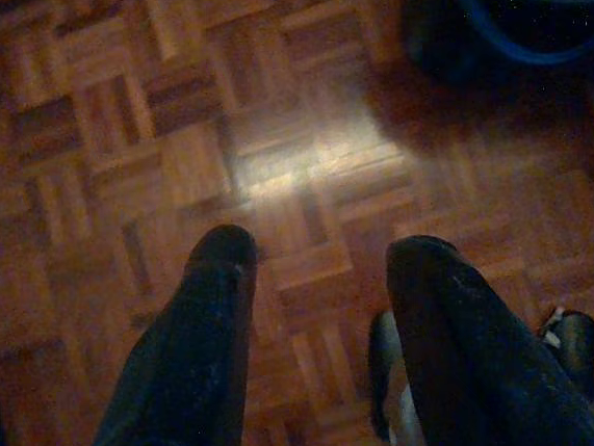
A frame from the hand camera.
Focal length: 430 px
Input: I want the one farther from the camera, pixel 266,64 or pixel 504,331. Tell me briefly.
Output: My answer is pixel 266,64.
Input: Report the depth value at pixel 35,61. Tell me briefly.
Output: The camera is 60.0 centimetres from pixel 35,61.
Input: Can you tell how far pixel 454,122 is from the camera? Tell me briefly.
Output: I'd say 60.8 centimetres.
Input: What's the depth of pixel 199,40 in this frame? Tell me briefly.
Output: About 60.3 centimetres.
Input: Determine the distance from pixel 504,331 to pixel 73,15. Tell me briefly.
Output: About 71.9 centimetres, straight-line.
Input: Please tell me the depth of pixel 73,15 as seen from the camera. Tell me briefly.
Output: It's about 60.3 centimetres away.
